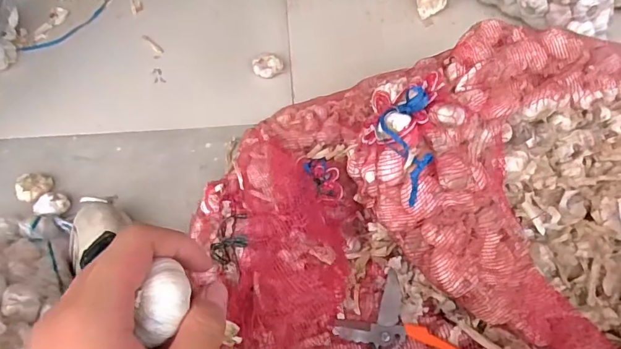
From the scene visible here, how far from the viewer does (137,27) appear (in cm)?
101.3

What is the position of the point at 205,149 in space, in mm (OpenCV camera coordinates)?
(-202, -48, 863)

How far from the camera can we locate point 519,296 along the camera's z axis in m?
0.572

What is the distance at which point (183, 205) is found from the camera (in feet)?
2.641

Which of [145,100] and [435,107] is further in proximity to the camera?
[145,100]

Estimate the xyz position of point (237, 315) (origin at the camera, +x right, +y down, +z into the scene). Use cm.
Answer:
(-10.1, 19.6, 62.6)

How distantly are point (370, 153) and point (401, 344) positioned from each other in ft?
0.892

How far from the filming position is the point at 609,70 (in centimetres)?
73.1

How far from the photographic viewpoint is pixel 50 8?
40.97 inches

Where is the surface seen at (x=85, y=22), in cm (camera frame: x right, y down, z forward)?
(-52.0, -35.0, 104.1)

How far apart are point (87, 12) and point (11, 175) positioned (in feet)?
1.443

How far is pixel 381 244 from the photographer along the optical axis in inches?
27.19

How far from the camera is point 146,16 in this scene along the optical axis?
1.030 m

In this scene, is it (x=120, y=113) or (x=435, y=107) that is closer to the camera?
(x=435, y=107)

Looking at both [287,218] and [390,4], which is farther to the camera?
[390,4]

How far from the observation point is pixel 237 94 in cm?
91.3

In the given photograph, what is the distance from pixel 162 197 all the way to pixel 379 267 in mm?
409

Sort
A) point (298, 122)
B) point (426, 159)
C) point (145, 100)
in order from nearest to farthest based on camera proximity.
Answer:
point (426, 159) → point (298, 122) → point (145, 100)

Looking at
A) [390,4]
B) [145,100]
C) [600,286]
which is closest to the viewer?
[600,286]

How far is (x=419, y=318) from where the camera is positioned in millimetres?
643

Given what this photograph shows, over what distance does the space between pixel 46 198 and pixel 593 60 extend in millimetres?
936

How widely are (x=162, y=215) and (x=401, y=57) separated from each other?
583 millimetres

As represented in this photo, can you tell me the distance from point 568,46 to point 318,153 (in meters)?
0.407
